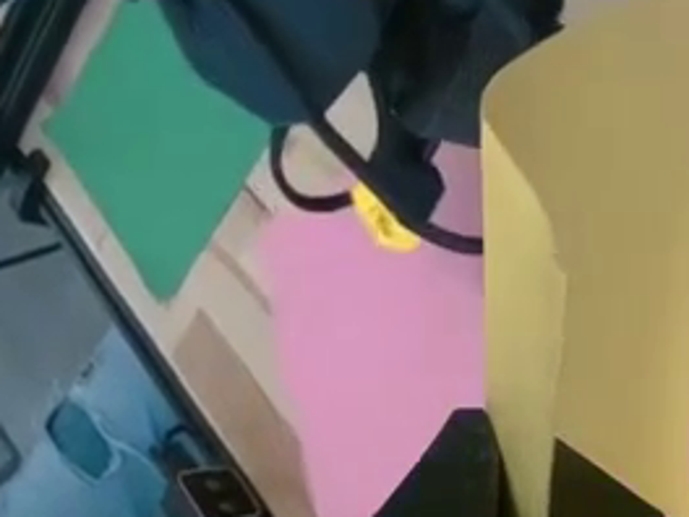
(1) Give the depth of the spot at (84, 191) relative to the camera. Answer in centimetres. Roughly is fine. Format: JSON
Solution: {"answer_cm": 72}
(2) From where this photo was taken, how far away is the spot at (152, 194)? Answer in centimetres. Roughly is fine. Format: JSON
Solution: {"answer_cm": 66}
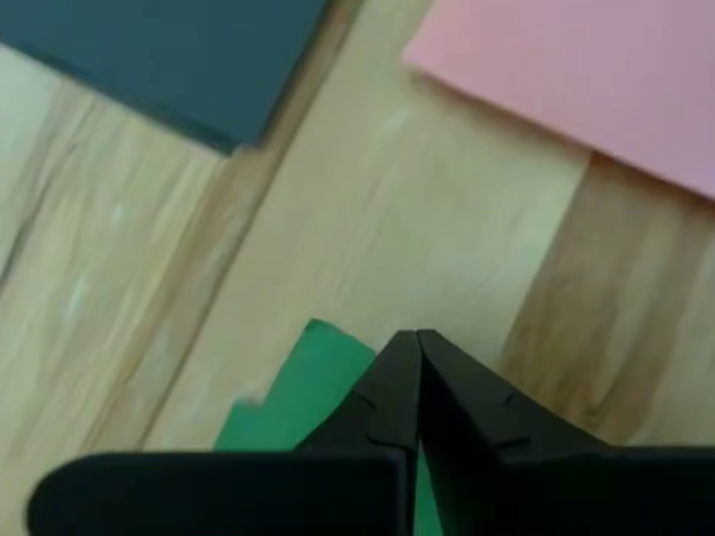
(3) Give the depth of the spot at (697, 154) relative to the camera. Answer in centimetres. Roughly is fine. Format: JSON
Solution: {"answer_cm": 9}
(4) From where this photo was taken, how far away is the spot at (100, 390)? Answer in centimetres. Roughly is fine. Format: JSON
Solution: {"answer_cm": 13}
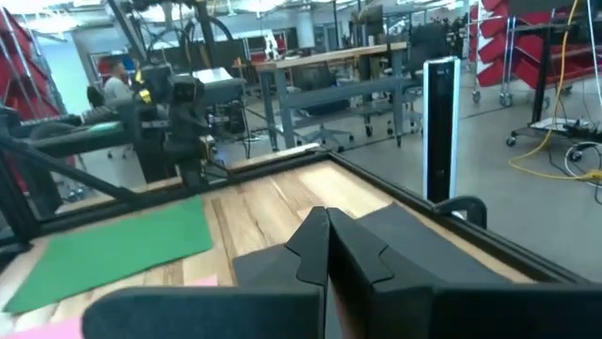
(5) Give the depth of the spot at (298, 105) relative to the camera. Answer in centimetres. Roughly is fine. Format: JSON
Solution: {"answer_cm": 289}
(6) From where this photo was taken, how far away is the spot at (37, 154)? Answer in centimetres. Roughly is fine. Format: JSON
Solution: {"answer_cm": 64}
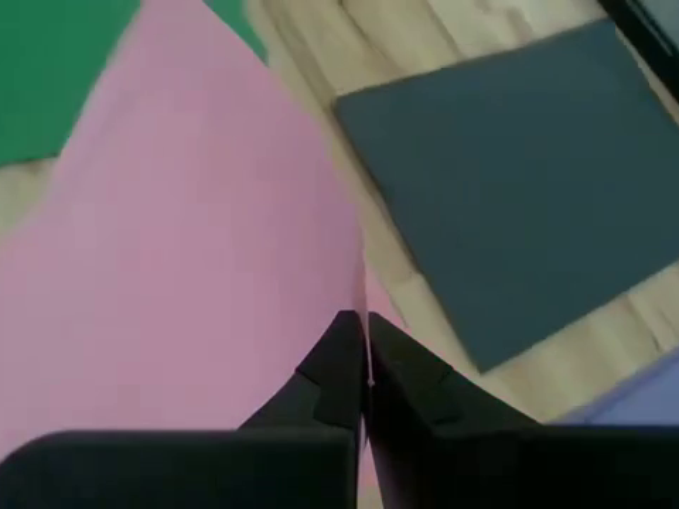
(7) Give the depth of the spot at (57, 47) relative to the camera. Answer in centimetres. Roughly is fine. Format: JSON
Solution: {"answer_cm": 33}
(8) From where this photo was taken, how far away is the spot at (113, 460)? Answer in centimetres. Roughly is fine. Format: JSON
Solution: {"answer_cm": 3}
